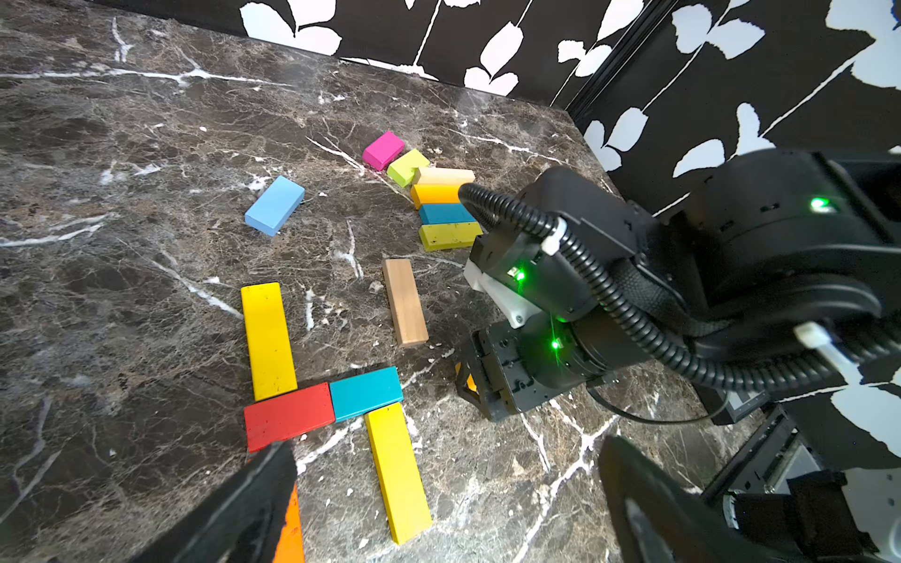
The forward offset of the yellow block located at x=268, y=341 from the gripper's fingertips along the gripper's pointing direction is 144 mm.
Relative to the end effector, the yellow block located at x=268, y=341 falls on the left.
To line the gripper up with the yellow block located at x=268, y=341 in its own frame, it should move 142 mm to the left and 75 mm down.
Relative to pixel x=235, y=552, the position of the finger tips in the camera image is higher.
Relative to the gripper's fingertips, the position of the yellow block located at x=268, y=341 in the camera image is higher.
